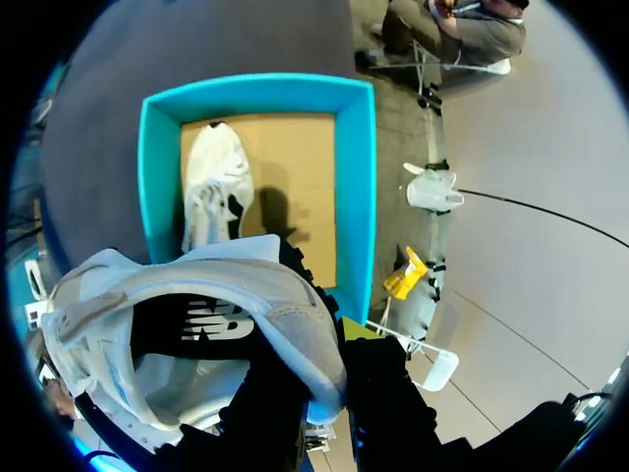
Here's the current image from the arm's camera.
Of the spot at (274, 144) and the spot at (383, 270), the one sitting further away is the spot at (383, 270).
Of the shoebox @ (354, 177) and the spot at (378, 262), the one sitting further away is the spot at (378, 262).
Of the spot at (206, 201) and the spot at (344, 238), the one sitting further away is the spot at (344, 238).
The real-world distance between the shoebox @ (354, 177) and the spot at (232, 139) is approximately 192 millimetres.
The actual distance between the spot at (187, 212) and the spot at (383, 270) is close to 1405 millimetres.
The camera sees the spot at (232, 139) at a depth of 252 millimetres.
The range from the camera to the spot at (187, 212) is 231 millimetres.
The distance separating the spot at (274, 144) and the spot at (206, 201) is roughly 160 millimetres.
